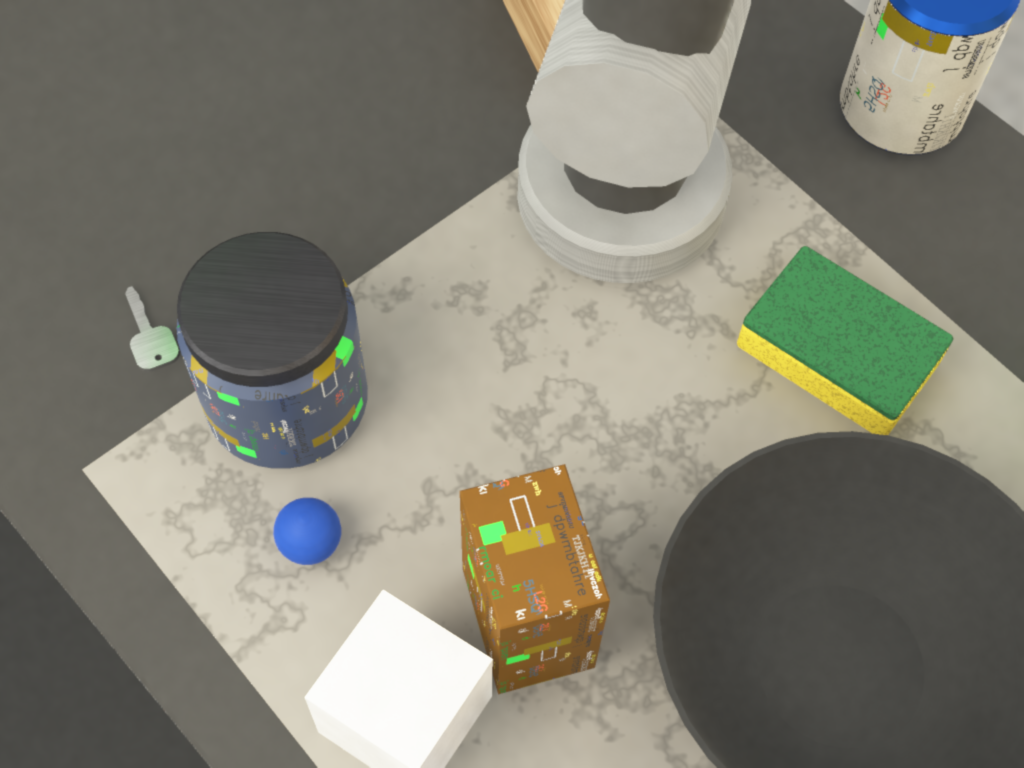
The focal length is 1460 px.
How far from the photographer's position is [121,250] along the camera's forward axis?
0.810m

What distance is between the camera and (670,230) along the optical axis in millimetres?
779

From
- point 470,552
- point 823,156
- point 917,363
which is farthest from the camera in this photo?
point 823,156

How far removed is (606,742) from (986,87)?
705 mm

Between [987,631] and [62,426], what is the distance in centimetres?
47.4

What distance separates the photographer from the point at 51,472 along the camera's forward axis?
746 millimetres

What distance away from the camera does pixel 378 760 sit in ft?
2.135

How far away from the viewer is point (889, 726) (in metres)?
0.687

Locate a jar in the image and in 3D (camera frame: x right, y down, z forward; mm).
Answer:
[273, 349], at (-109, -16, 665)

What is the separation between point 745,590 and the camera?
27.99 inches

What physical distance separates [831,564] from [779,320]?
0.427ft

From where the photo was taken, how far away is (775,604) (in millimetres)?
714

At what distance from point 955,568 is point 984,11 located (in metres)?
0.289

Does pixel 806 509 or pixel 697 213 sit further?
pixel 697 213

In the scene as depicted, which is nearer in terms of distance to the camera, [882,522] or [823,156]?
[882,522]

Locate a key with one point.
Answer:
(150, 339)

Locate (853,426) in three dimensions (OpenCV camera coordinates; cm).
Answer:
(17.9, 2.2, 76.5)

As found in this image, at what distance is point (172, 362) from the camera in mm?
776

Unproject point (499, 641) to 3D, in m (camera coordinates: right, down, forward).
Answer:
(-0.005, 0.110, 0.623)
